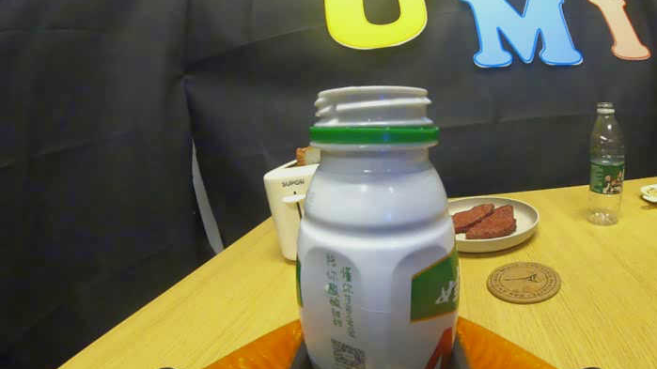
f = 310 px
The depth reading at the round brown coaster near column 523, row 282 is 26.9 centimetres.
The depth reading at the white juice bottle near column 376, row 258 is 7.7 centimetres.
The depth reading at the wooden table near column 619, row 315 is 15.9 centimetres.
